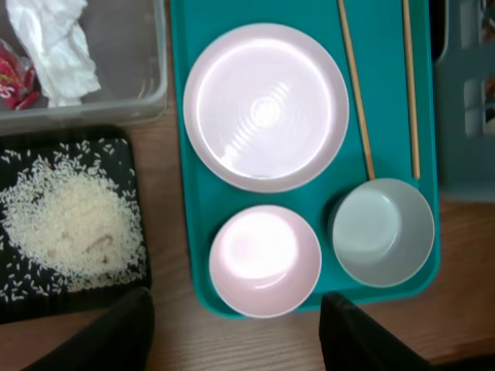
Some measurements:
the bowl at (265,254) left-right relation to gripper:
Right.
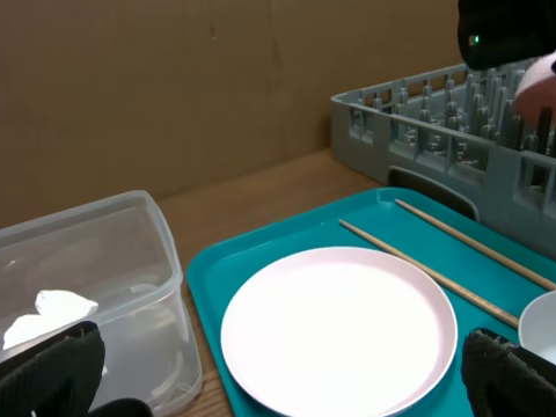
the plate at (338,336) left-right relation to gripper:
Right.
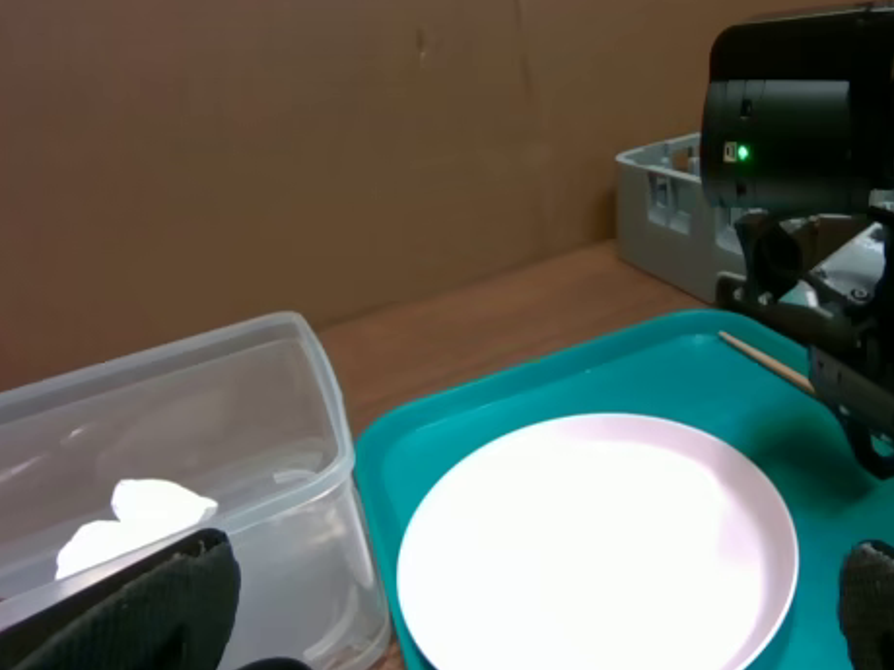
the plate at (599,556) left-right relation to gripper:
Right.
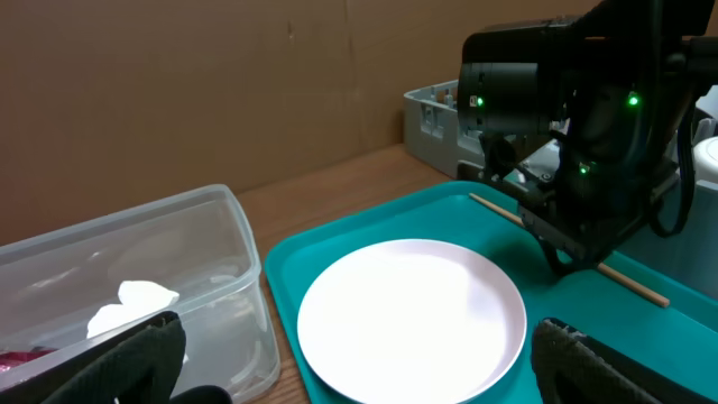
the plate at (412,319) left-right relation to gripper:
Right.
